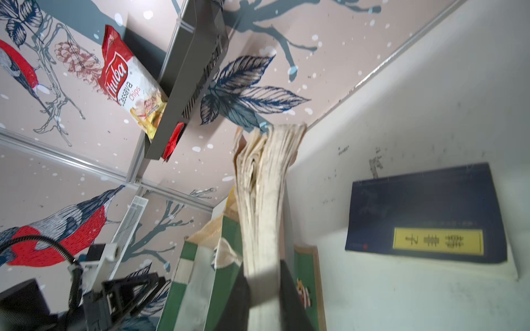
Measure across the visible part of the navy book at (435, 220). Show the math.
Physical size ≈ 12.7 cm
Edge pixels: (431, 260), (442, 169)
Size in pixels = sqrt((442 - 431)^2 + (260 - 169)^2) = 92 px
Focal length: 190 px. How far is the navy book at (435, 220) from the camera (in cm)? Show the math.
Depth = focal length * physical size / size in pixels = 190 * 12.7 / 92 = 26.2 cm
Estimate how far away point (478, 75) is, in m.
0.287
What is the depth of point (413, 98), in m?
0.358
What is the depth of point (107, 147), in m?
0.741
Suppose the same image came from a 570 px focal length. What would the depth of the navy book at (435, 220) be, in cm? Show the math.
Depth = focal length * physical size / size in pixels = 570 * 12.7 / 92 = 78.7 cm
